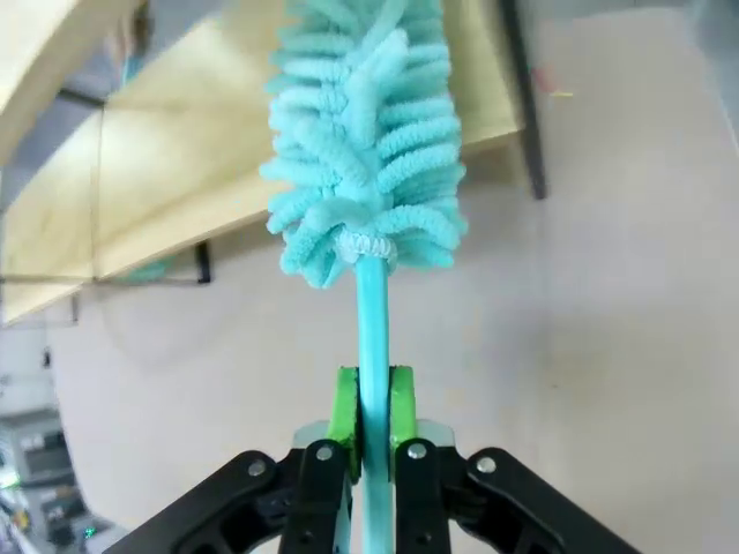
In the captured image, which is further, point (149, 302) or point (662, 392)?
point (149, 302)

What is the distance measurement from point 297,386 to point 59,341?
0.640 metres

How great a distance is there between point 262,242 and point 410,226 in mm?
354

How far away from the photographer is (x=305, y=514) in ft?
0.269

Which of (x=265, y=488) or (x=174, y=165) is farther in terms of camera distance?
(x=174, y=165)

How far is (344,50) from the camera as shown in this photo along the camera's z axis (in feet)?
0.439

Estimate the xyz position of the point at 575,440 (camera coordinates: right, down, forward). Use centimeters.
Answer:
(18.6, 14.1, 32.6)

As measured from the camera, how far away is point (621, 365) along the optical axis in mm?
310

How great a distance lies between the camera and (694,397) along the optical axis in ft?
0.914

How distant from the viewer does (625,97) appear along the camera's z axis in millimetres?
296

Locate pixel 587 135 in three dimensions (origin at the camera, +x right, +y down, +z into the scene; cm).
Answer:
(19.1, -13.1, 31.5)

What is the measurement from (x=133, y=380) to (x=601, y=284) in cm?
65.3

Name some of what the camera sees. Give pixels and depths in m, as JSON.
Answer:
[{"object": "fluffy microfiber duster", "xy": [367, 151], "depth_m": 0.136}]

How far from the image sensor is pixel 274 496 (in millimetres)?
95

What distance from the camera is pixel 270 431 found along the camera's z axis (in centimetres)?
46.5

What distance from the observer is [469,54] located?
20.1 centimetres

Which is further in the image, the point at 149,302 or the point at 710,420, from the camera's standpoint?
the point at 149,302

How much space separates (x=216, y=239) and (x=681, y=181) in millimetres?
509
